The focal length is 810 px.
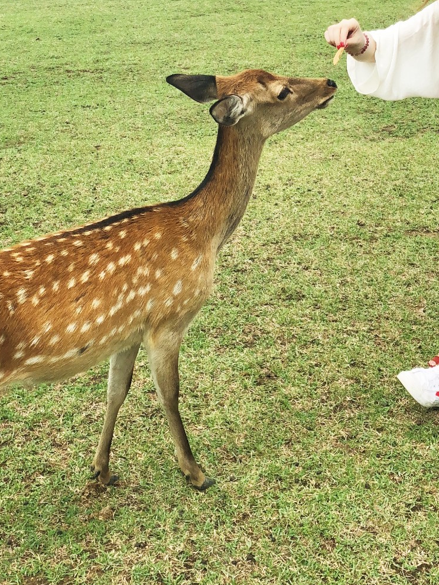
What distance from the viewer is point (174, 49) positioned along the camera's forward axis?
864 centimetres

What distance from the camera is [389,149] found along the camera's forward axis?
583 centimetres

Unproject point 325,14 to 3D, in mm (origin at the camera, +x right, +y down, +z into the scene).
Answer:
(1440, -3744, 10630)

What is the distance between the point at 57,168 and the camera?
5386mm

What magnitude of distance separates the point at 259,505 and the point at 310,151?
3.55 metres

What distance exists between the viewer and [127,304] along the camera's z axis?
256 centimetres

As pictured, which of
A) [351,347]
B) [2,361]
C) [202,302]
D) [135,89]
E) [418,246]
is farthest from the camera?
[135,89]

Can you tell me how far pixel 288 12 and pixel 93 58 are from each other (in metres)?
3.54

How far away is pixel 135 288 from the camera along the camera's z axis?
102 inches

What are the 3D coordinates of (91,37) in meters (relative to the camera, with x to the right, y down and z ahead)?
(-1.54, -3.05, 9.47)

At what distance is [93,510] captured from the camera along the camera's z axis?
9.04ft

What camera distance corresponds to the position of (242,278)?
13.5 ft

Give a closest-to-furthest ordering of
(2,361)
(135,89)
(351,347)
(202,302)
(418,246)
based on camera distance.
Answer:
(2,361) < (202,302) < (351,347) < (418,246) < (135,89)

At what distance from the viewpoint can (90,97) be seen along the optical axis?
7029mm

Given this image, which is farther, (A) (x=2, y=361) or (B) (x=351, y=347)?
(B) (x=351, y=347)

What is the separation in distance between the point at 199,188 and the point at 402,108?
4445 millimetres

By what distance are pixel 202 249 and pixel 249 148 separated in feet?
1.50

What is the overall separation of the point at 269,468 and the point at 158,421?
51 centimetres

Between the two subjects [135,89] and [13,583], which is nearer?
[13,583]

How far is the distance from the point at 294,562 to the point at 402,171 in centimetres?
346

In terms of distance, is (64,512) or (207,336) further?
(207,336)

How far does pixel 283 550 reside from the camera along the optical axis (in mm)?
2577

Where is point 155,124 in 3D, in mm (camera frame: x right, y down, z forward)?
(-505, -1328, 6327)
